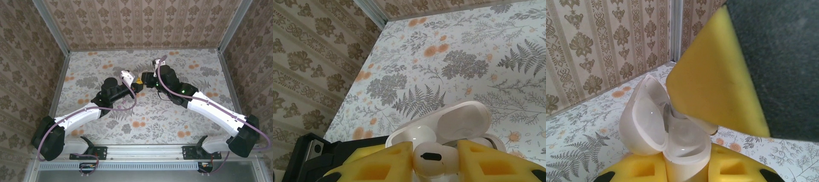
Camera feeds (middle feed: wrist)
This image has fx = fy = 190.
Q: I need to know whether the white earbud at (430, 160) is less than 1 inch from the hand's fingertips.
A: yes
